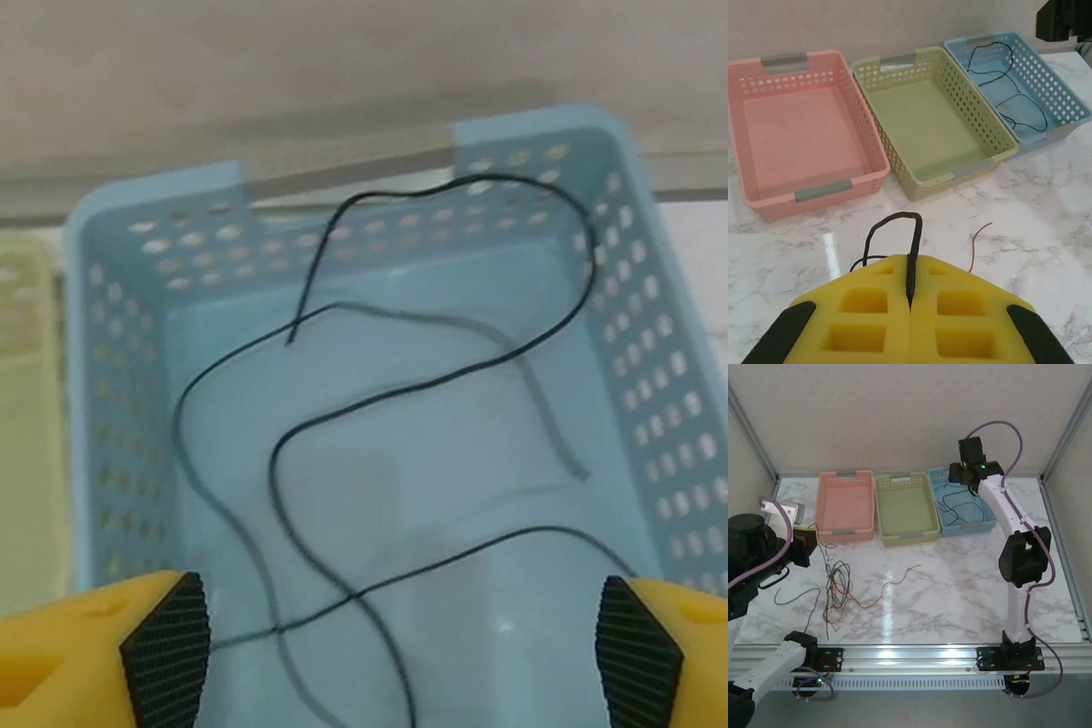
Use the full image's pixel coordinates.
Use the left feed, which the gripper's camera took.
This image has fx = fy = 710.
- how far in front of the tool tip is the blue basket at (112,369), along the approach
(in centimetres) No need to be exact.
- 16 centimetres.
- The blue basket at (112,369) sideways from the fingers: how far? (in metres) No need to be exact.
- Left 0.11 metres.
